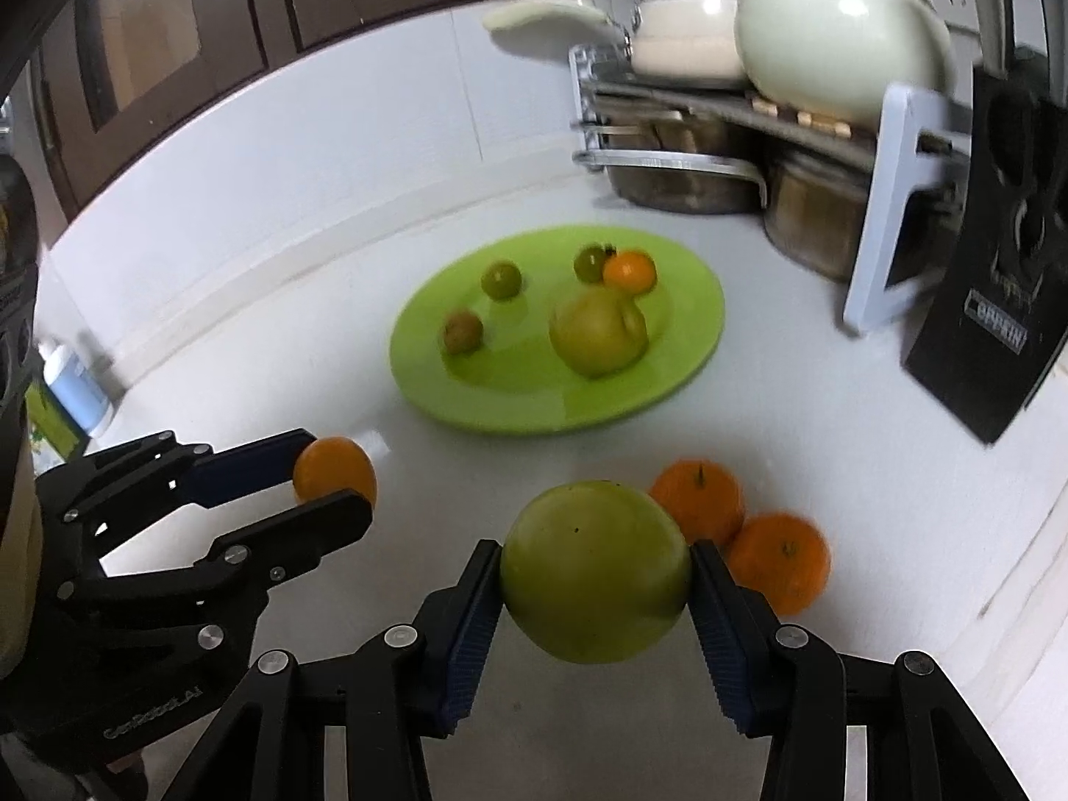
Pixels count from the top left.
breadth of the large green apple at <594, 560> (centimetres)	4.4
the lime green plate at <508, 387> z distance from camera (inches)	10.0
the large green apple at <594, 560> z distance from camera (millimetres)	92
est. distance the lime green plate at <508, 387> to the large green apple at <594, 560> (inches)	6.9
